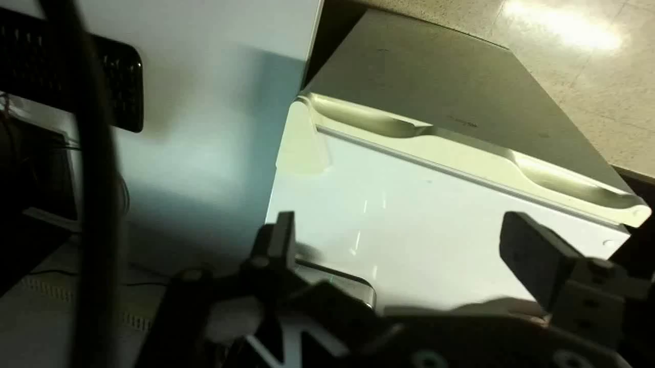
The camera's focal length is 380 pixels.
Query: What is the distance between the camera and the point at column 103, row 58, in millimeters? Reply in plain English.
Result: The distance from the camera to the point at column 103, row 58 is 688 millimeters.
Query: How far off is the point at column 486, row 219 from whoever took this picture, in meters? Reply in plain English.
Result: The point at column 486, row 219 lies at roughly 0.531 meters from the camera.
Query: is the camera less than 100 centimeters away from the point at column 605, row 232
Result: yes
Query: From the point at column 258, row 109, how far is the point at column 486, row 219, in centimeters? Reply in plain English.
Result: The vector from the point at column 258, row 109 to the point at column 486, row 219 has a length of 42.6 centimeters.
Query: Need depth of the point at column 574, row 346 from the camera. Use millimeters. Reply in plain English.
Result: Seen from the camera, the point at column 574, row 346 lies at a depth of 74 millimeters.
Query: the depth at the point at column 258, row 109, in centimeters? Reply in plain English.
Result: The point at column 258, row 109 lies at roughly 68.3 centimeters from the camera.
